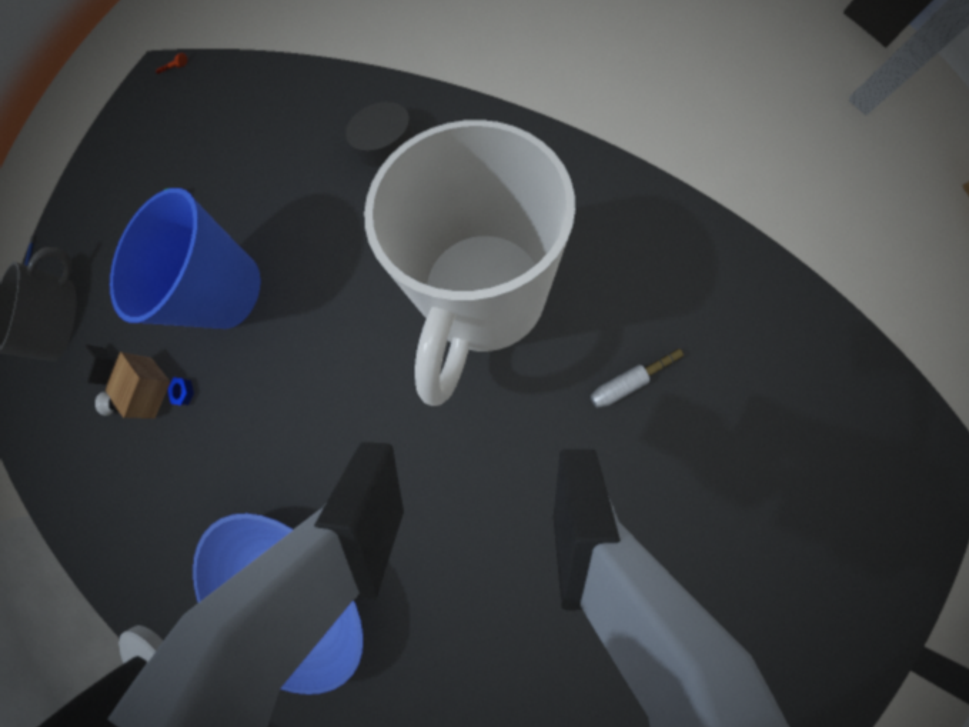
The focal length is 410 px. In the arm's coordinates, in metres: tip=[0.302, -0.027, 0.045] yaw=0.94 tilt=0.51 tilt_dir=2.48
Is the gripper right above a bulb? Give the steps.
Bulb: at (104, 404)
Spot straight below the gripper: (492, 446)
Offset right in the image ≈ -0.335 m
Offset up in the image ≈ 0.010 m
Image right, in the arm's axes = (cos(yaw), sin(yaw)) = (cos(0.94), sin(0.94)) = (0.590, 0.808)
Image up, in the arm's axes = (-sin(yaw), cos(yaw)) = (-0.808, 0.590)
Move = offset right * image right + offset up * image up = -0.335 * (0.590, 0.808) + 0.010 * (-0.808, 0.590) = (-0.206, -0.265) m
New position = tip + move = (0.302, -0.027) + (-0.206, -0.265) = (0.096, -0.292) m
Length of the move = sqrt((-0.206)^2 + (-0.265)^2) = 0.336 m
Lined up (within 0.02 m)? 0.336 >= 0.02, so no
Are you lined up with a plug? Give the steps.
Plug: at (631, 380)
Spot straight below the gripper: (492, 446)
Offset right in the image ≈ 0.081 m
Offset up in the image ≈ 0.042 m
Image right, in the arm's axes = (cos(yaw), sin(yaw)) = (cos(0.94), sin(0.94)) = (0.590, 0.808)
Image up, in the arm's axes = (-sin(yaw), cos(yaw)) = (-0.808, 0.590)
Move = offset right * image right + offset up * image up = 0.081 * (0.590, 0.808) + 0.042 * (-0.808, 0.590) = (0.014, 0.090) m
New position = tip + move = (0.302, -0.027) + (0.014, 0.090) = (0.316, 0.063) m
Length of the move = sqrt(0.014^2 + 0.090^2) = 0.091 m
Lined up (within 0.02 m)? 0.091 >= 0.02, so no
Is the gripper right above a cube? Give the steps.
Cube: at (137, 386)
Spot straight below the gripper: (492, 446)
Offset right in the image ≈ -0.261 m
Offset up in the image ≈ 0.027 m
Image right, in the arm's axes = (cos(yaw), sin(yaw)) = (cos(0.94), sin(0.94)) = (0.590, 0.808)
Image up, in the arm's axes = (-sin(yaw), cos(yaw)) = (-0.808, 0.590)
Move = offset right * image right + offset up * image up = -0.261 * (0.590, 0.808) + 0.027 * (-0.808, 0.590) = (-0.176, -0.195) m
New position = tip + move = (0.302, -0.027) + (-0.176, -0.195) = (0.126, -0.222) m
Length of the move = sqrt((-0.176)^2 + (-0.195)^2) = 0.263 m
Lined up (within 0.02 m)? 0.263 >= 0.02, so no
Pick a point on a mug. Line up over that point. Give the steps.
Mug: at (470, 237)
Spot straight below the gripper: (492, 446)
Offset right in the image ≈ -0.018 m
Offset up in the image ≈ 0.131 m
Image right, in the arm's axes = (cos(yaw), sin(yaw)) = (cos(0.94), sin(0.94)) = (0.590, 0.808)
Image up, in the arm's axes = (-sin(yaw), cos(yaw)) = (-0.808, 0.590)
Move = offset right * image right + offset up * image up = -0.018 * (0.590, 0.808) + 0.131 * (-0.808, 0.590) = (-0.116, 0.063) m
New position = tip + move = (0.302, -0.027) + (-0.116, 0.063) = (0.186, 0.036) m
Length of the move = sqrt((-0.116)^2 + 0.063^2) = 0.132 m
Lined up before the move (within 0.02 m)? 0.132 >= 0.02, so no
